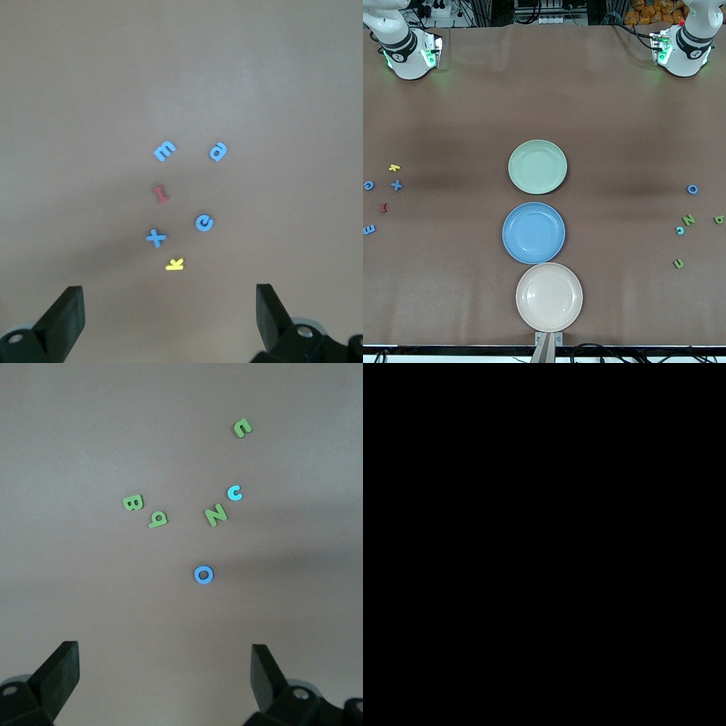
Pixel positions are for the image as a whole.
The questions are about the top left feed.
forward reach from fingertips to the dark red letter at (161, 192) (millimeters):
394
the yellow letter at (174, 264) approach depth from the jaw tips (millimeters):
401
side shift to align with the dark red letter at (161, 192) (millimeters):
40 left
